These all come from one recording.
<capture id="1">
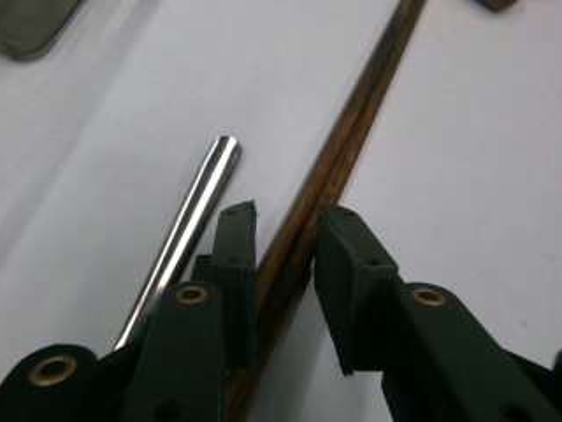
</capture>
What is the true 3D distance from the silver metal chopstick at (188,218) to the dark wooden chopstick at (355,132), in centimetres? 6.4 cm.
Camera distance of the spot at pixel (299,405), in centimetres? 9.8 cm.
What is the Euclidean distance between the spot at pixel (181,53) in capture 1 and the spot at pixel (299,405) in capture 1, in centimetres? 12.7 cm.
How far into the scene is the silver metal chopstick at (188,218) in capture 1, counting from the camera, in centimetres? 11.5 cm.
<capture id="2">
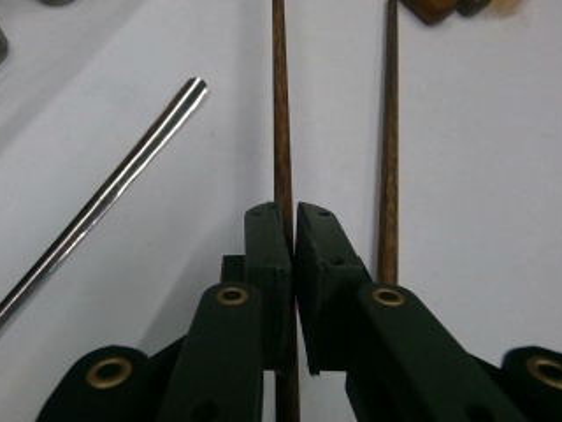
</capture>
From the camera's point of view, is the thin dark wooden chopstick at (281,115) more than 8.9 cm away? Yep.
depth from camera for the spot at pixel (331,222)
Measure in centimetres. 9.4 cm.
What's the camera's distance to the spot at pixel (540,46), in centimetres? 21.3 cm.
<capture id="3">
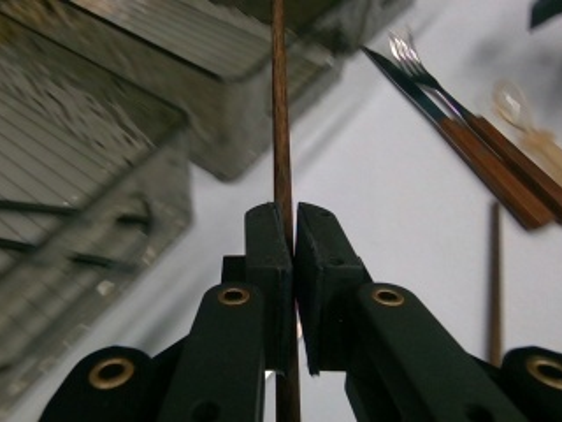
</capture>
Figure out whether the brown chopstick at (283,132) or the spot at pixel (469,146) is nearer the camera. The brown chopstick at (283,132).
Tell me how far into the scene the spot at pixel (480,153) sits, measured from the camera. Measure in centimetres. 27.0 cm.
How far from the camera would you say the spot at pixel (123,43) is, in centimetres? 19.9 cm.
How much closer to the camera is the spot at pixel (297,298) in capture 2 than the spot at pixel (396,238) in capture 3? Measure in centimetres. 14.0 cm.
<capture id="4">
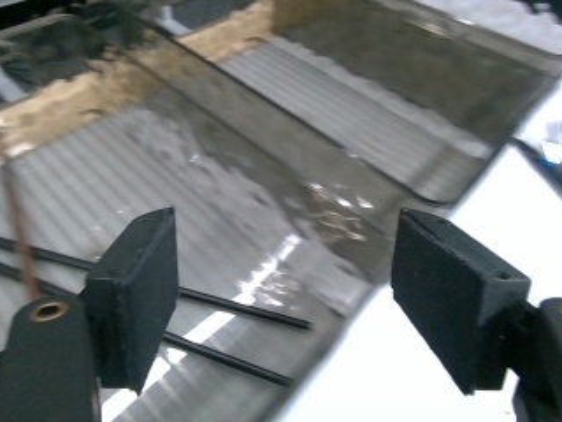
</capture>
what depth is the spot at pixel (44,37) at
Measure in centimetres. 24.1 cm.
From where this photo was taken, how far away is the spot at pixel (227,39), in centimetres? 36.3 cm.
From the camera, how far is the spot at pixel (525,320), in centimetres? 7.1 cm.
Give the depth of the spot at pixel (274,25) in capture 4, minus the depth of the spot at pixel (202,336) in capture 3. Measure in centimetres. 32.7 cm.
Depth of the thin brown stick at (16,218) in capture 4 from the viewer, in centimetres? 22.5 cm.
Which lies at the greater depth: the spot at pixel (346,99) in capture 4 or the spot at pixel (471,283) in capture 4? The spot at pixel (346,99) in capture 4.
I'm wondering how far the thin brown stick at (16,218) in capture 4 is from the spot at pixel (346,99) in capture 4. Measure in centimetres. 27.1 cm.
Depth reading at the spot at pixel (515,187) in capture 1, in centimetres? 13.0 cm.
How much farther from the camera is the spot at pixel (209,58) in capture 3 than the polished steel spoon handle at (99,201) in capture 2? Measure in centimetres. 18.1 cm.
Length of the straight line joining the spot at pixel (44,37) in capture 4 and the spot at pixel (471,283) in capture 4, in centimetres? 28.6 cm.
